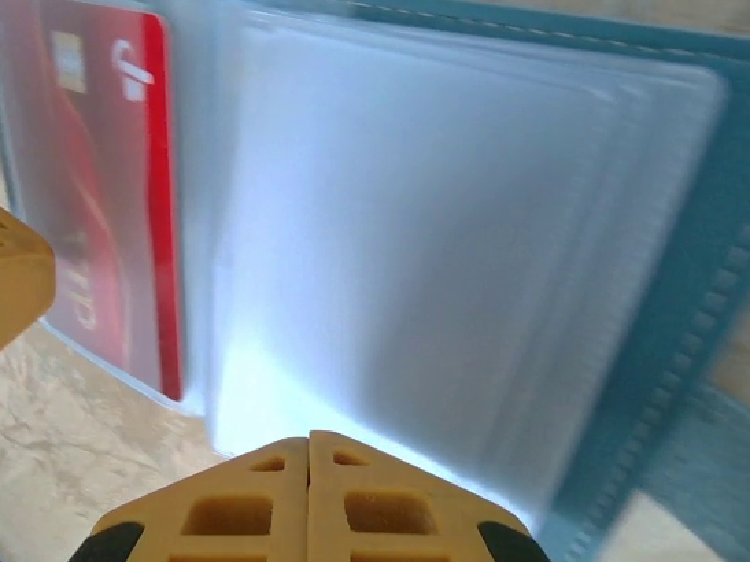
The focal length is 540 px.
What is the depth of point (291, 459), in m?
0.08
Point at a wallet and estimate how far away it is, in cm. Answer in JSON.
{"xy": [438, 230], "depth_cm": 8.7}
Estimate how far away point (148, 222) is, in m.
0.12
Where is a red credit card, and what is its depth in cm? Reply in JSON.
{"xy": [81, 69], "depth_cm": 11.7}
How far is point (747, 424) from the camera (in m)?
0.07
